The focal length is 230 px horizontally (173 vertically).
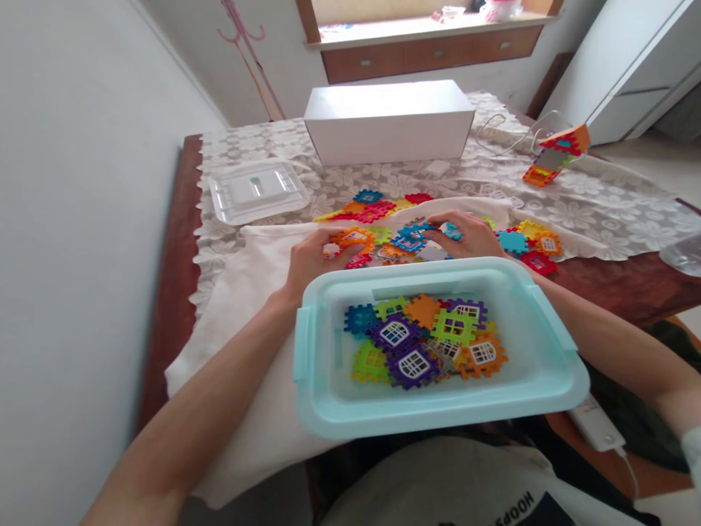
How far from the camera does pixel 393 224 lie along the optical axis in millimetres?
419

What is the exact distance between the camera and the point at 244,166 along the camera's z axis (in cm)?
61.7

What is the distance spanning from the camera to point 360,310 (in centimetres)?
34.7

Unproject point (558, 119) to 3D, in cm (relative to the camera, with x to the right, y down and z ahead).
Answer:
(158.9, -147.0, 149.6)

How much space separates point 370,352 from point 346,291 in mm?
113

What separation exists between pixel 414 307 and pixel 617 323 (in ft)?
0.79

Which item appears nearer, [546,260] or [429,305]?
[429,305]

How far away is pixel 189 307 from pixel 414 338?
0.36 m

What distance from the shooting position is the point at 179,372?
0.35 meters

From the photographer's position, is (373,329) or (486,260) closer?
(486,260)

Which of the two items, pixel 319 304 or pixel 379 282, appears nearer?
pixel 319 304

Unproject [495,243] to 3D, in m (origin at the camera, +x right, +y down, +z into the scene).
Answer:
(0.194, -0.035, 0.282)

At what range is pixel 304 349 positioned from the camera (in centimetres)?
21.4

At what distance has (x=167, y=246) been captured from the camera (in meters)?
0.52

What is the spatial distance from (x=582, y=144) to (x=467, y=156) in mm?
238

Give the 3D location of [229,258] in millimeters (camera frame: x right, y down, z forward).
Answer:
(-202, -10, 438)

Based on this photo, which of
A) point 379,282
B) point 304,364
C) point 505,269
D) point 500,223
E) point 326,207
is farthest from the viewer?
point 326,207

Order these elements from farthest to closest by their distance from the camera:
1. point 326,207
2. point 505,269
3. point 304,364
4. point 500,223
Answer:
point 326,207 > point 500,223 > point 505,269 > point 304,364

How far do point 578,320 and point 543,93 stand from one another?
9.253 feet

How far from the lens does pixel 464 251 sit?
0.29 metres

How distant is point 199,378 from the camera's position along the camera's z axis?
0.917 ft

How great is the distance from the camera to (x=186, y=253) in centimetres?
49.1

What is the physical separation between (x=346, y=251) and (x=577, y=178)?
22.57 inches
